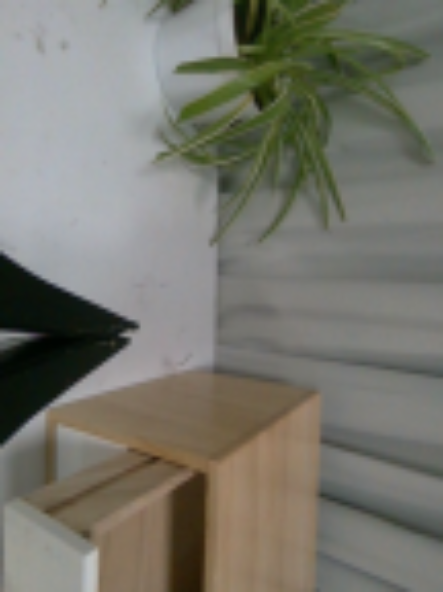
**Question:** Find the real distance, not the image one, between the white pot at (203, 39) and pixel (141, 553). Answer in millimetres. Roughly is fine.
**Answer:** approx. 559 mm

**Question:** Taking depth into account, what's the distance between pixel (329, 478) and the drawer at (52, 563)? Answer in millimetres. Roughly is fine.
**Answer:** approx. 442 mm

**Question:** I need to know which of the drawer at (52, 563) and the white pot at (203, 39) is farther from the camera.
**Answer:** the white pot

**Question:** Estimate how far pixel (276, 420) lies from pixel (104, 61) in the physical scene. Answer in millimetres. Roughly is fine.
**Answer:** approx. 445 mm

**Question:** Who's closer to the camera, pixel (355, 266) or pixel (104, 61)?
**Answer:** pixel (104, 61)

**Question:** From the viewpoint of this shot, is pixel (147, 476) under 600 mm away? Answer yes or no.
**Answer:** yes

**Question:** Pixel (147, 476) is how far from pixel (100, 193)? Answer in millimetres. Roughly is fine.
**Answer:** approx. 314 mm

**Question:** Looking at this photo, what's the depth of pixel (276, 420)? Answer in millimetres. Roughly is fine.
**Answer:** approx. 388 mm

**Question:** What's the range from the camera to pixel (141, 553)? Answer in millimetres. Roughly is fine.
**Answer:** approx. 360 mm

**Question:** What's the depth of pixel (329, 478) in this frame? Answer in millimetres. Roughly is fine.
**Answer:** approx. 558 mm

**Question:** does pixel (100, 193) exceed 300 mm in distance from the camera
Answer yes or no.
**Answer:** yes

